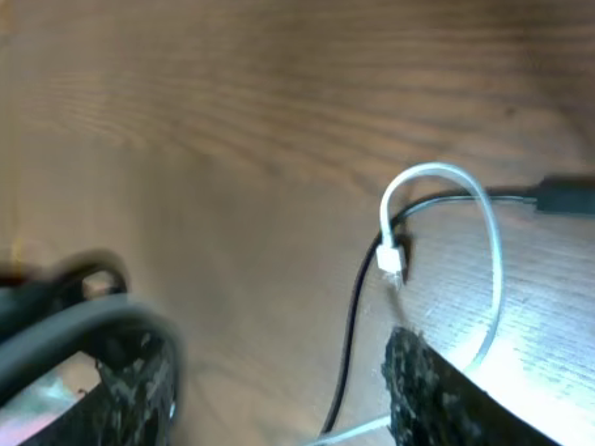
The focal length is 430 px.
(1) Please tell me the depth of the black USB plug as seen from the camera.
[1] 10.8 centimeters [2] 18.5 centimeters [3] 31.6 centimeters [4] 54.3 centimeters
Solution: [2] 18.5 centimeters
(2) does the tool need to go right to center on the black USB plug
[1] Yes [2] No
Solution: [1] Yes
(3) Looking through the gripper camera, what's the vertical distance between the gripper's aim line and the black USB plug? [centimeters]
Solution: up: 0.5 centimeters
